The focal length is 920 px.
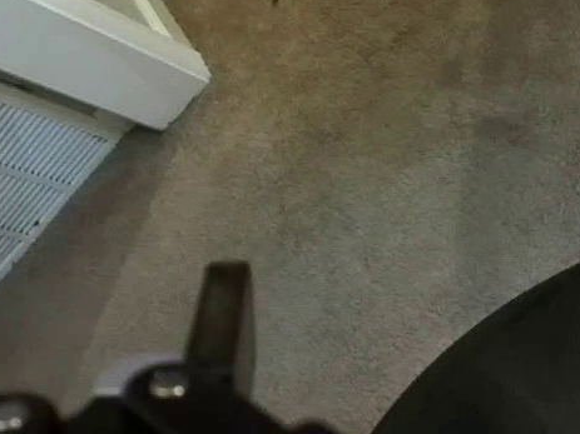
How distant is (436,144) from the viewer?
1.203 meters

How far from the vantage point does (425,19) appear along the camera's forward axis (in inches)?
49.38

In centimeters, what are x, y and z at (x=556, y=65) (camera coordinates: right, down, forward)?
(33.0, -18.7, 112.0)

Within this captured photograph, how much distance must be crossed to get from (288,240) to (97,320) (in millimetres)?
400

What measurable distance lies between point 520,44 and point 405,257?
0.310 metres

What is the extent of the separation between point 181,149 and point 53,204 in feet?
0.918

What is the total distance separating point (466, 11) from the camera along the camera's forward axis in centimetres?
121.8

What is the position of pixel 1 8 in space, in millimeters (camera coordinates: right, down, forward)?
(-370, -270, 1204)

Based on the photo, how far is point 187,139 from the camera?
1485 mm

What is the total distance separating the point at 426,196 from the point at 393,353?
8.18 inches

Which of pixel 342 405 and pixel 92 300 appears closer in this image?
pixel 342 405

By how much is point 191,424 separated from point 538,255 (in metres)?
1.026

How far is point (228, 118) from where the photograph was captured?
4.717ft

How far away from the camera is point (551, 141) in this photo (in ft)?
3.625

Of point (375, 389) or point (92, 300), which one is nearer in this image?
point (375, 389)

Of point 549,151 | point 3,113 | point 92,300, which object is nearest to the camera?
point 549,151

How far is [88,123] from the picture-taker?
1.508m

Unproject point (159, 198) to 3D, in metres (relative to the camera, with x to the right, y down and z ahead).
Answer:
(-0.209, -0.030, 1.492)

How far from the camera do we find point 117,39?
132.9 centimetres

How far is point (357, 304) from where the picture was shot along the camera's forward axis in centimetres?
122.4

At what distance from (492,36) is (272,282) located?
45.8 centimetres

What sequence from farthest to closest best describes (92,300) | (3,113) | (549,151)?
(92,300) → (3,113) → (549,151)

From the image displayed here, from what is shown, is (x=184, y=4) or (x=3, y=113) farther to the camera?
(x=184, y=4)
